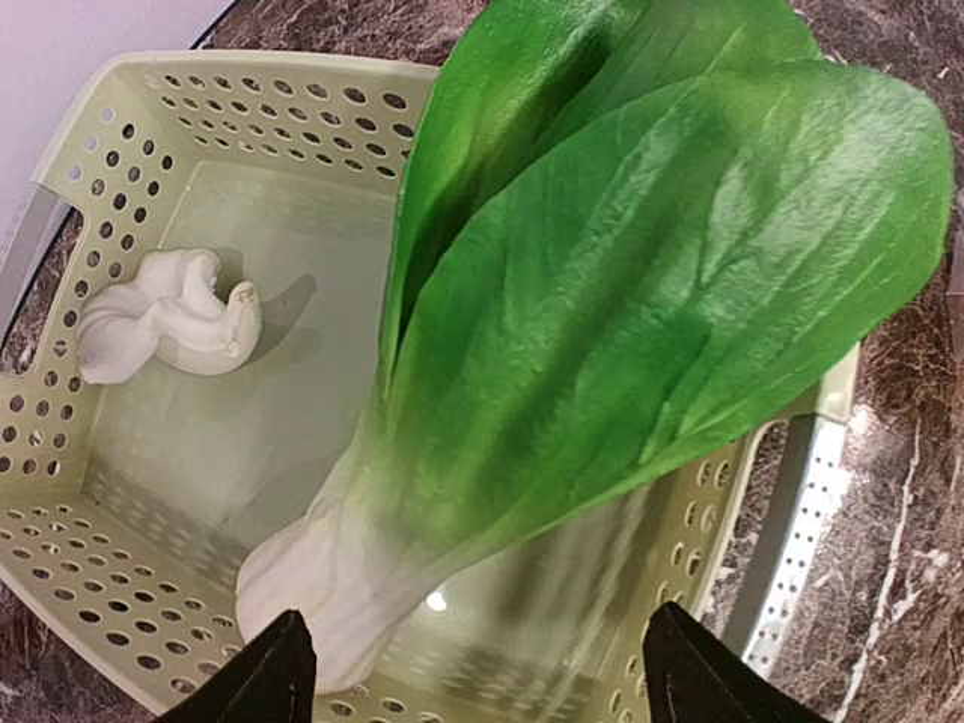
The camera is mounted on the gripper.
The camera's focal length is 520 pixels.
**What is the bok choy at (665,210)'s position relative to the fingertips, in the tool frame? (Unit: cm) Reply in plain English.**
To get to the bok choy at (665,210): 2.8 cm right, 7.9 cm up and 1.5 cm forward.

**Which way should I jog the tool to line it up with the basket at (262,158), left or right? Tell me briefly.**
Left, judging by the image.

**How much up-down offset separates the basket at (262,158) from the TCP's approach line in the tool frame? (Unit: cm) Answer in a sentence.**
Jog 8.7 cm up.

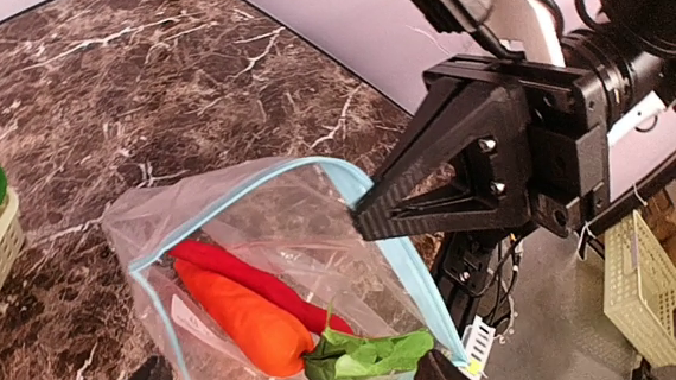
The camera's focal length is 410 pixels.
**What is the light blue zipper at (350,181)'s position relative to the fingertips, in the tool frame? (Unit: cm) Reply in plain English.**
To get to the light blue zipper at (350,181): 2.3 cm right, 1.1 cm up and 8.6 cm forward.

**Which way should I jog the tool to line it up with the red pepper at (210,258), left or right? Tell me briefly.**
Left, judging by the image.

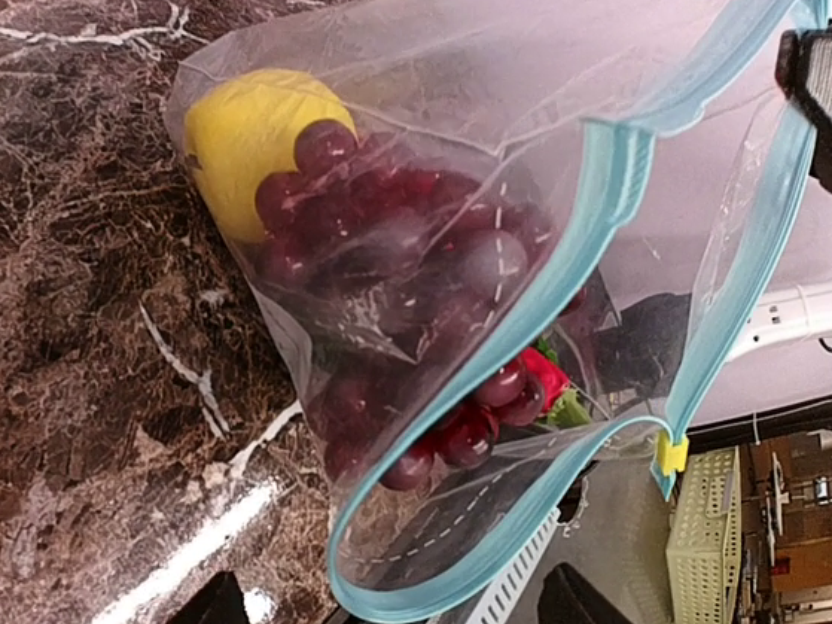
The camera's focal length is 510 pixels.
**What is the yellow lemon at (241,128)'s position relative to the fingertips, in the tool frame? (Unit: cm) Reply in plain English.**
To get to the yellow lemon at (241,128): 5.6 cm left, 8.2 cm up and 12.7 cm forward.

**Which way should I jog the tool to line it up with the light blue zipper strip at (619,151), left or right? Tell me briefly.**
Right, judging by the image.

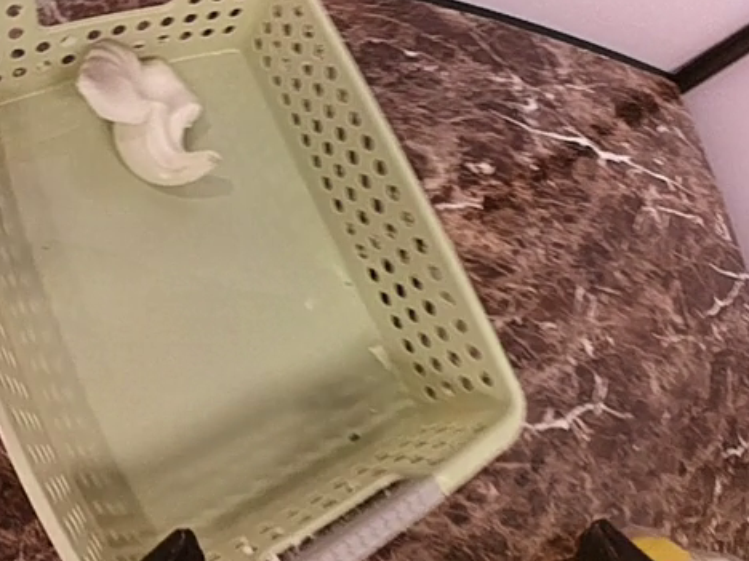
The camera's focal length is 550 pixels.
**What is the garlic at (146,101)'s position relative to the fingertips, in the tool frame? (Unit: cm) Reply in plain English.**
To get to the garlic at (146,101): 12.2 cm left, 6.1 cm up and 20.2 cm forward.

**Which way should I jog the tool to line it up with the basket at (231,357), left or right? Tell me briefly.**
Left, judging by the image.

